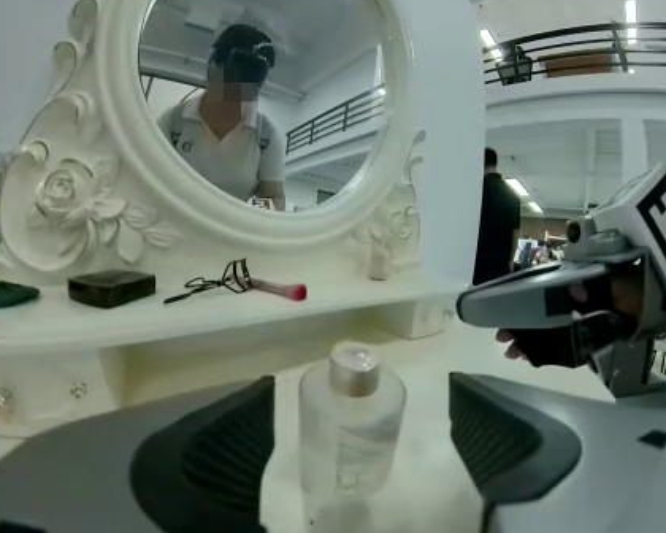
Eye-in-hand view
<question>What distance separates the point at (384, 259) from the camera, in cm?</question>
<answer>Roughly 39.9 centimetres.</answer>
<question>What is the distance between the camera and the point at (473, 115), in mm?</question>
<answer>Roughly 684 millimetres.</answer>
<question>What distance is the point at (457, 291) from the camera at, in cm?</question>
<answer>Roughly 39.5 centimetres.</answer>
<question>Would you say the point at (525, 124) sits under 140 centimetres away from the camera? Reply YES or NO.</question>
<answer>NO.</answer>
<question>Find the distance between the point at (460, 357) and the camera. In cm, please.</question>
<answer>Roughly 31.9 centimetres.</answer>
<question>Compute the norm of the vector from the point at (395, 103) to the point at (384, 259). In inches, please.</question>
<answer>Roughly 13.0 inches.</answer>
